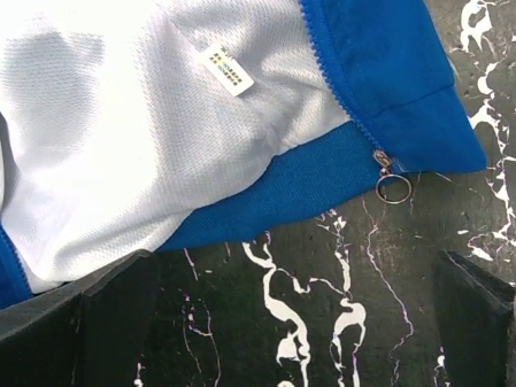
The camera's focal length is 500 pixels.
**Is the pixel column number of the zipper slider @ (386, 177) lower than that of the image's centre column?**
no

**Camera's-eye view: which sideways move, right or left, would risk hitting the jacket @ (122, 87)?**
left

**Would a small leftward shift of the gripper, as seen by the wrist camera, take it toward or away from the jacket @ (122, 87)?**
toward

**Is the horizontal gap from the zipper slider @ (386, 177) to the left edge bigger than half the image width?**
yes

